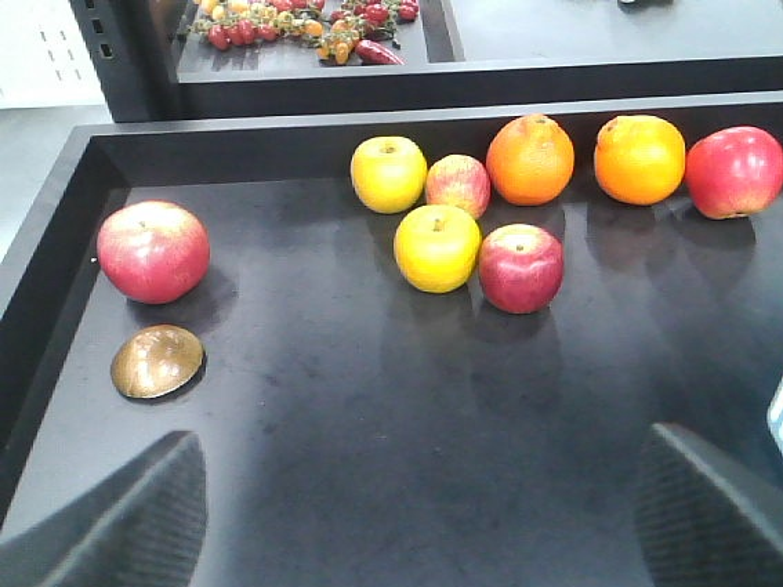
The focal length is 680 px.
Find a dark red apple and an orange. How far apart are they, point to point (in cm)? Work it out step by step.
Dark red apple: pixel (519, 256), depth ≈ 59.2 cm
Orange: pixel (529, 159), depth ≈ 69.4 cm
Difference in the image plane ≈ 10.7 cm
Depth difference = 69.4 - 59.2 = 10.2 cm
Distance = √(difference in the image plane² + depth difference²) = √(10.7² + 10.2²) = 14.8 cm
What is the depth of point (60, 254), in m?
0.634
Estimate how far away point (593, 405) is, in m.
0.556
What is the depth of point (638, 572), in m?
0.459
